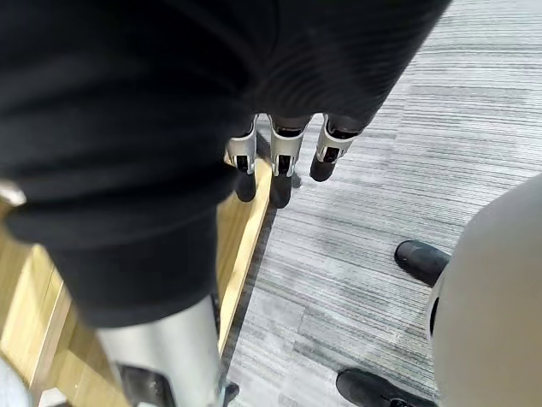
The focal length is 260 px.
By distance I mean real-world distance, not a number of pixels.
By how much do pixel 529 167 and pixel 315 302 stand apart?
18.79 inches

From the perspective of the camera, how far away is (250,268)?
2.138 ft

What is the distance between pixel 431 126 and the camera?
552mm

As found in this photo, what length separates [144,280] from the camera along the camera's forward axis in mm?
54

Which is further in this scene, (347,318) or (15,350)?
(347,318)

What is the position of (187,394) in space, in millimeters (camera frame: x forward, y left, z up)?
(62, 21, -48)

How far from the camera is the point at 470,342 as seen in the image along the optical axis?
0.151 meters

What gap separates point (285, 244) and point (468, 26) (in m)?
0.618

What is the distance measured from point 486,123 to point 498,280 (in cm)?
51.2

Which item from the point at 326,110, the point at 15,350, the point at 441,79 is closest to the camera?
the point at 326,110

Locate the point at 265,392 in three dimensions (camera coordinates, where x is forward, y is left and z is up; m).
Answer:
(0.574, 0.013, -0.433)

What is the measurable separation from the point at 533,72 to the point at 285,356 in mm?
765

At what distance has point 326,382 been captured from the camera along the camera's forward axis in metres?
0.529

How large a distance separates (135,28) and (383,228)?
22.65 inches

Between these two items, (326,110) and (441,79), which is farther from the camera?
(441,79)

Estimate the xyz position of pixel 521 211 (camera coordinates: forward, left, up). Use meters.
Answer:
(0.150, -0.144, -0.005)

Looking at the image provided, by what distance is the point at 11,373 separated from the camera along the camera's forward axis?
246 mm

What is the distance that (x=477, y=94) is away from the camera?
53.3 cm

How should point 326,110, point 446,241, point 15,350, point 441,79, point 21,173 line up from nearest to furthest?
point 21,173
point 326,110
point 15,350
point 446,241
point 441,79

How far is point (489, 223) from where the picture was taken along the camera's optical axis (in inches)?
6.68

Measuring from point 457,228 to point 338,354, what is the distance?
13.53 inches

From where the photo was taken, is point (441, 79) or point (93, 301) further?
point (441, 79)

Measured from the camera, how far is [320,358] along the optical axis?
0.543 meters
